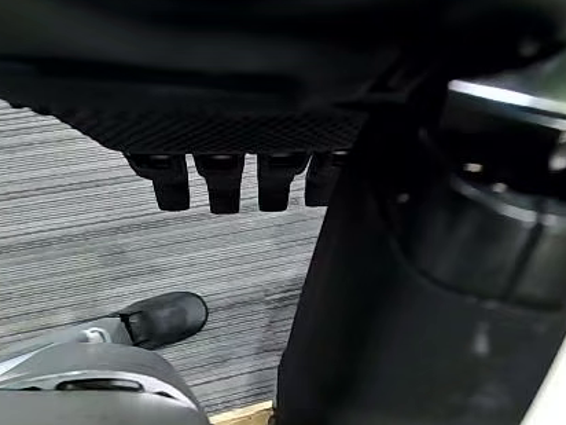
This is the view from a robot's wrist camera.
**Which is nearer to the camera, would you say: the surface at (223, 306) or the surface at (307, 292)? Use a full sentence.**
Of the two, the surface at (223, 306) and the surface at (307, 292), the one nearest the camera is the surface at (307, 292).

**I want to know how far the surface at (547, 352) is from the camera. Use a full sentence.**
The depth of the surface at (547, 352) is 46 mm.

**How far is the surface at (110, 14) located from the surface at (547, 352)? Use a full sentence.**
The Euclidean distance from the surface at (110, 14) to the surface at (547, 352) measures 60 mm.

